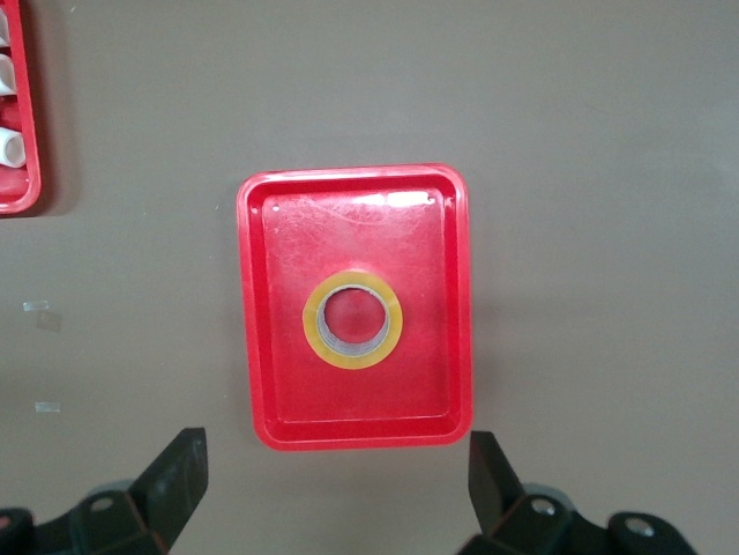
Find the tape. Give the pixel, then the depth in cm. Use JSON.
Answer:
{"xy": [352, 360], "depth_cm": 50.7}

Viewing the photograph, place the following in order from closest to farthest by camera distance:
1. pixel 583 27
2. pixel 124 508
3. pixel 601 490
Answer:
pixel 124 508, pixel 583 27, pixel 601 490

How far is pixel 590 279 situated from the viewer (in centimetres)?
54.6

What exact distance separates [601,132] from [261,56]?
0.413 metres

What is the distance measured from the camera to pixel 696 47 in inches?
20.38

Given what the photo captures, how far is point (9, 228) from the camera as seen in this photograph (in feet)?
1.790

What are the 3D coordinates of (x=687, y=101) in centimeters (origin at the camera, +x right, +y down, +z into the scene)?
(37.3, -21.1, 52.3)

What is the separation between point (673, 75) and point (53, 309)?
0.805 m

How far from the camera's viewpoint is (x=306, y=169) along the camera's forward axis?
537mm

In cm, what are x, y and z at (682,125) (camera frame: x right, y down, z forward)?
(37.0, -18.3, 52.6)

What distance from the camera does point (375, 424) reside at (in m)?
0.556

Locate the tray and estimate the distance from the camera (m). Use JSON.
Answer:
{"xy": [290, 394], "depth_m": 0.564}

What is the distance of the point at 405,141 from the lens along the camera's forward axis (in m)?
0.532

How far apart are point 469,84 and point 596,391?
0.408m

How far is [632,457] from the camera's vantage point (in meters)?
0.568

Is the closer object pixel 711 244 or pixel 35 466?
pixel 711 244

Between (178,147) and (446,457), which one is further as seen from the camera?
(446,457)

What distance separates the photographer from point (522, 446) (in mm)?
568

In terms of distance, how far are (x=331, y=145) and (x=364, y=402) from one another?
0.320 m
